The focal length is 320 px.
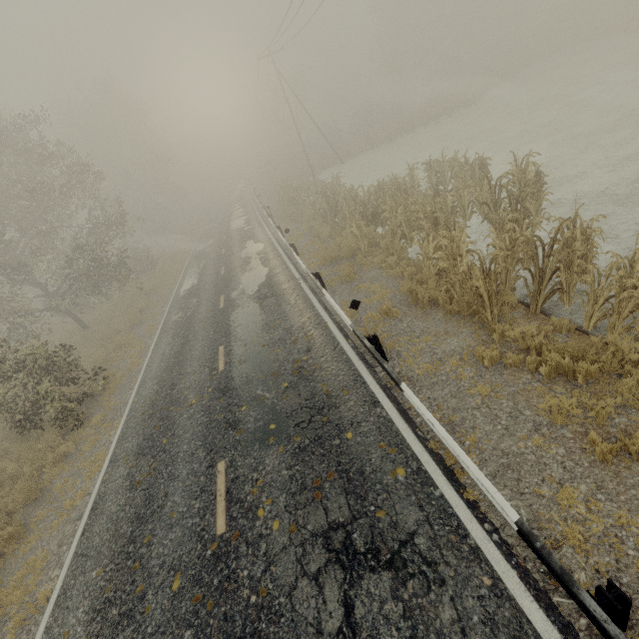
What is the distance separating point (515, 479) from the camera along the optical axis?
455cm

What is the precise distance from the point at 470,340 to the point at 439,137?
27523 millimetres

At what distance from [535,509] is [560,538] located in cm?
37

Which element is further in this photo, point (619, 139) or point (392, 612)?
point (619, 139)

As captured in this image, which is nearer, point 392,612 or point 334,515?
point 392,612

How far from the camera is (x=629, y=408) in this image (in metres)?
4.67

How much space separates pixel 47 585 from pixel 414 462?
7671 millimetres

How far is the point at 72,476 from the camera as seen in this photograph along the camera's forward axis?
30.1ft

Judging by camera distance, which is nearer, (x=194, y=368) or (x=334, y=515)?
(x=334, y=515)

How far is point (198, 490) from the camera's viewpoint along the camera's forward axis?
6.44 m

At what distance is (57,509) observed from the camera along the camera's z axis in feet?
27.2

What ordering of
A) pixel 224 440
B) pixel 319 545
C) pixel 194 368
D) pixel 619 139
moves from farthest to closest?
pixel 619 139, pixel 194 368, pixel 224 440, pixel 319 545

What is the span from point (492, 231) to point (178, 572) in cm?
994

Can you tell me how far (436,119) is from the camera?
3269cm

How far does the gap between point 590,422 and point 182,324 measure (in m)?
14.5

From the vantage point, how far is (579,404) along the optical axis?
16.4 feet

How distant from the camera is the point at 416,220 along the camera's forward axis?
42.7ft

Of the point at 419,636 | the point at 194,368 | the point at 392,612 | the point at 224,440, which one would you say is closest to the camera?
the point at 419,636

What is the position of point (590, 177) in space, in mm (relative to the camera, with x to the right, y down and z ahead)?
(9724, -5104, 11461)

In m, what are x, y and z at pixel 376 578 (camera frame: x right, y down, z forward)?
(0.74, 3.33, 4.11)

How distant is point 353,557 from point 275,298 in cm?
966

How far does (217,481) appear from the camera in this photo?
6.41 meters
